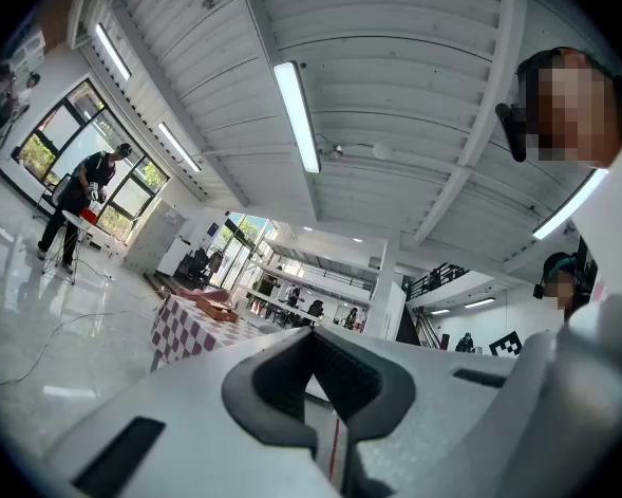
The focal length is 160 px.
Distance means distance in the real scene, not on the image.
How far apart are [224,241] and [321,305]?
462.4cm

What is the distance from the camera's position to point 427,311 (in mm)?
5475

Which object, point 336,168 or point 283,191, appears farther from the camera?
point 283,191

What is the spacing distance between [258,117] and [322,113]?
88.4 centimetres

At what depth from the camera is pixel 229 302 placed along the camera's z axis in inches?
87.80

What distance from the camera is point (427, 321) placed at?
15.453 ft

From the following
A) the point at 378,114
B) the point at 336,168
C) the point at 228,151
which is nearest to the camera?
the point at 378,114

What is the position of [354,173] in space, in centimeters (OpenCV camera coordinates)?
(60.5, -104.6, 206.5)

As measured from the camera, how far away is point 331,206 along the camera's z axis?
114.51 inches

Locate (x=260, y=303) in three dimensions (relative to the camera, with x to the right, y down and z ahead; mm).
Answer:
(-1535, 1673, 4571)

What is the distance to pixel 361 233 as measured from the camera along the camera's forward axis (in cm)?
288.4

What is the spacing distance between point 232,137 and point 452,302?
755.5 cm

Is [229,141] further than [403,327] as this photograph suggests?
No

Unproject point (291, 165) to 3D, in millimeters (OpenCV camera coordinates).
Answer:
(-294, -1306, 2313)

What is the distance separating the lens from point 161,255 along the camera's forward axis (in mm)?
3211

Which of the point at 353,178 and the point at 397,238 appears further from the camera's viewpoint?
the point at 397,238

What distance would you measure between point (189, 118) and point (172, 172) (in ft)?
7.484

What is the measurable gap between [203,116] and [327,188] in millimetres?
2376

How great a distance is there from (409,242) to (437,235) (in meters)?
0.529

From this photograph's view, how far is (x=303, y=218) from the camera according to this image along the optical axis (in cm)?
332.5

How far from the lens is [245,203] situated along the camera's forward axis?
3753mm

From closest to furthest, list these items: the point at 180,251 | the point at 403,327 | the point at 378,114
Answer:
the point at 378,114, the point at 180,251, the point at 403,327

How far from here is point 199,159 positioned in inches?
110.76
